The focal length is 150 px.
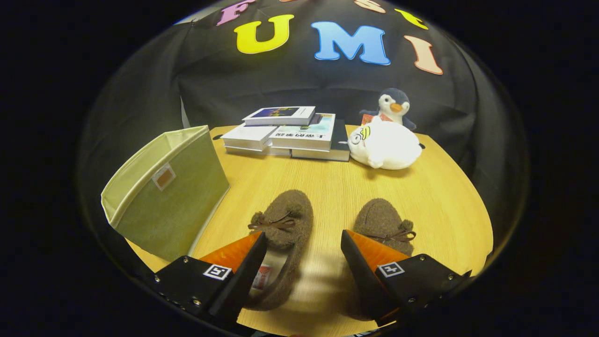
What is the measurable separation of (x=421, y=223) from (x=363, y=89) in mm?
647

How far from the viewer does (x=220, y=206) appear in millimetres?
306

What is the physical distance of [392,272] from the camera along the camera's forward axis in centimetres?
5.9

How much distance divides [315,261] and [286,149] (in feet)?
1.07

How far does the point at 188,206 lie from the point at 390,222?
336 mm

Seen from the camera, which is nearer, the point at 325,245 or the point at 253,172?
the point at 325,245

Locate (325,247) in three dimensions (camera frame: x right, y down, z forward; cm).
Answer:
(3.6, 13.8, 22.4)

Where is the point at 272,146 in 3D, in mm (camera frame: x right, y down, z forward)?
(-90, -91, 420)

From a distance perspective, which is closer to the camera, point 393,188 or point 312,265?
point 312,265

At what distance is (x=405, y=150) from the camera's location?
0.30 m

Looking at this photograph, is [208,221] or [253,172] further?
[253,172]

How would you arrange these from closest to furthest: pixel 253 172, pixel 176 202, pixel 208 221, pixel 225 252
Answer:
1. pixel 225 252
2. pixel 176 202
3. pixel 208 221
4. pixel 253 172

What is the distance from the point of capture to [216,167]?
0.30 meters

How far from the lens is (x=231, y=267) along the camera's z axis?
76 mm

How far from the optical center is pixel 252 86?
2.063ft

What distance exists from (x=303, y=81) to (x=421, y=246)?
2.605 ft

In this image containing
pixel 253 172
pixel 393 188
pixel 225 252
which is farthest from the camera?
pixel 253 172

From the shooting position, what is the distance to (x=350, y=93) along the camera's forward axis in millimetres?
588

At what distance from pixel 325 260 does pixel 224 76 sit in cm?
97.0

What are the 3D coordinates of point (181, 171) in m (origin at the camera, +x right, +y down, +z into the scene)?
(-0.209, -0.007, 0.201)

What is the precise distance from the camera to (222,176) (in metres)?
0.32

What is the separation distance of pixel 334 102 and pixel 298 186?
0.54 metres

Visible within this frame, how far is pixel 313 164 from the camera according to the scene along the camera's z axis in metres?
0.40
